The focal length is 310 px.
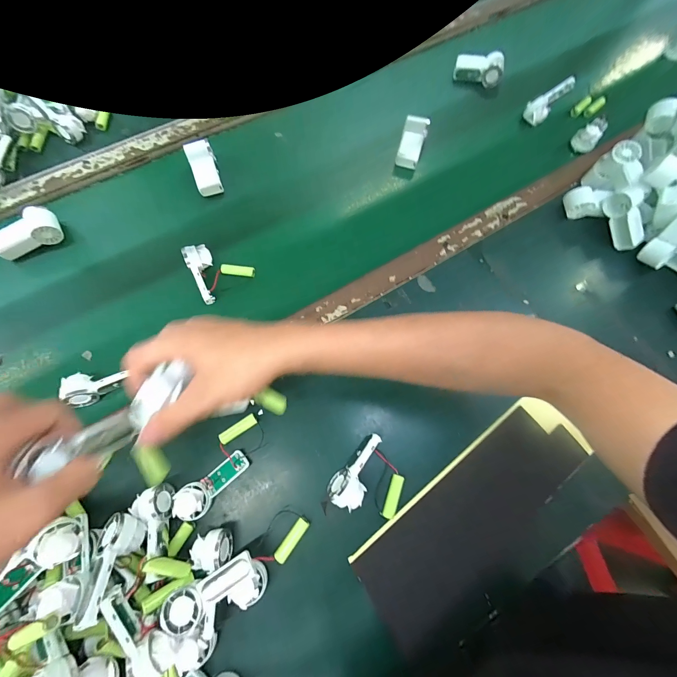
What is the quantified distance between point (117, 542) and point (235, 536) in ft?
0.40

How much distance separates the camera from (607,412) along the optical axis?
230mm

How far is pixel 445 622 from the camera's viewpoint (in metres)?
0.36

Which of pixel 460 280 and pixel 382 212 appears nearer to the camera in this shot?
pixel 460 280

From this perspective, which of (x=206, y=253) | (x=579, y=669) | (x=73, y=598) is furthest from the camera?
(x=206, y=253)

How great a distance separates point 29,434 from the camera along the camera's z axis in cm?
21.5

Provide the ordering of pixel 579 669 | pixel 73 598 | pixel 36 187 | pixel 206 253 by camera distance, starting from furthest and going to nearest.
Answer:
1. pixel 36 187
2. pixel 206 253
3. pixel 73 598
4. pixel 579 669

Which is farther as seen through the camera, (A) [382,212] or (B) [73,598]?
(A) [382,212]

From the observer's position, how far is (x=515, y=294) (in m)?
0.49

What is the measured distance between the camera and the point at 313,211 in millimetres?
553

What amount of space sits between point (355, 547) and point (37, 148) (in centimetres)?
83.0

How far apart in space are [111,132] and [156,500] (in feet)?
2.12

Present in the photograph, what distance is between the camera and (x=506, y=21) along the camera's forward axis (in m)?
0.75

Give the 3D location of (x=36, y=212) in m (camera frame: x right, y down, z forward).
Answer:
(-0.474, -0.198, 0.484)

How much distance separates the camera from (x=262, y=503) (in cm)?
38.2

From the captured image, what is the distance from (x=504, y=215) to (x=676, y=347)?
0.33 meters

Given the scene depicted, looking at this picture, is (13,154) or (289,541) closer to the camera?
(289,541)

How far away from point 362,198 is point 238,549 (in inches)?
22.21

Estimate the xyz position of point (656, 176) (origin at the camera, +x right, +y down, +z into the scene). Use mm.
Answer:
(502, -255, 489)

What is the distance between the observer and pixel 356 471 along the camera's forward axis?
0.37 m

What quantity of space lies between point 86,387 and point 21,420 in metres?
0.22

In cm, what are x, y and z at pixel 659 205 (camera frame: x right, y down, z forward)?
(51.5, -21.4, 49.7)

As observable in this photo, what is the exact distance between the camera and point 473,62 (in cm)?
65.9
